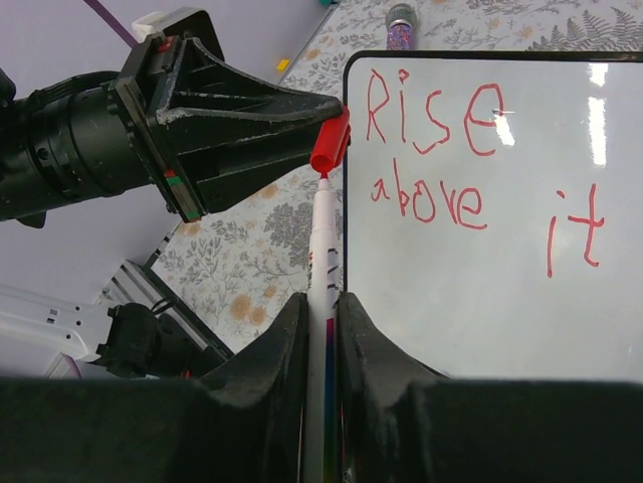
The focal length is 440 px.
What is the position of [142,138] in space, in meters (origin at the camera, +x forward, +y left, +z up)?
(0.198, 0.082, 0.047)

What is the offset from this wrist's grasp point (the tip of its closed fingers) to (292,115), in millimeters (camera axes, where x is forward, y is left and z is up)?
(48, 14, 77)

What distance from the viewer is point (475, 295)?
0.368 metres

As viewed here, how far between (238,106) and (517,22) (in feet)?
1.847

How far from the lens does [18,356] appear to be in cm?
78.8

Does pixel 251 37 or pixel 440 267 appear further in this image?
pixel 251 37

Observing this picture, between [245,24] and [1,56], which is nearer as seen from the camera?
[1,56]

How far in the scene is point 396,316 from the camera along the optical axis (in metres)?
0.448

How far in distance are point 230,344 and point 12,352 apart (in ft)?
1.501

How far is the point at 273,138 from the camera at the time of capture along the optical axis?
0.210 m

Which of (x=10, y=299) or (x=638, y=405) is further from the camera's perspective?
(x=10, y=299)

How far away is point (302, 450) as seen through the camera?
9.8 centimetres

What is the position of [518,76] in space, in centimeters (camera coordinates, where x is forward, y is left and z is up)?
(29.0, -13.3, 11.0)

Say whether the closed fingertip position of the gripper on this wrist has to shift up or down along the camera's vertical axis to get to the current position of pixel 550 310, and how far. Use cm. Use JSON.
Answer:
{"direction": "down", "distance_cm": 3.2}

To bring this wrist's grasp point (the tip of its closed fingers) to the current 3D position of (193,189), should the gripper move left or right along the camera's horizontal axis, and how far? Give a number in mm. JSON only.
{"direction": "left", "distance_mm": 64}

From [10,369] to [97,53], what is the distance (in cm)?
58.2

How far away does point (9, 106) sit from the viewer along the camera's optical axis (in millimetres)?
218

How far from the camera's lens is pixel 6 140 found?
221mm

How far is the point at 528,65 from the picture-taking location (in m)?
0.283

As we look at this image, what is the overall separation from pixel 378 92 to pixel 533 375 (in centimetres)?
27.2

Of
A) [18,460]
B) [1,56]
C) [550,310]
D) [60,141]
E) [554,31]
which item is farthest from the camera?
[1,56]

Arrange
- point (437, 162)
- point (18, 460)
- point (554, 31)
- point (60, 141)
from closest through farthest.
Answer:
1. point (18, 460)
2. point (60, 141)
3. point (437, 162)
4. point (554, 31)

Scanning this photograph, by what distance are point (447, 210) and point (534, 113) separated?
0.337ft

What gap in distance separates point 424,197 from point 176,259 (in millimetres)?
541

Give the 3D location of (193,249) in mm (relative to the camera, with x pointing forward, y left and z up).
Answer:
(771, 226, -14)

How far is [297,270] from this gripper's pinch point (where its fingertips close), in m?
0.470

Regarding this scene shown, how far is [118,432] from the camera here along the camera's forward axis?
3.1 centimetres
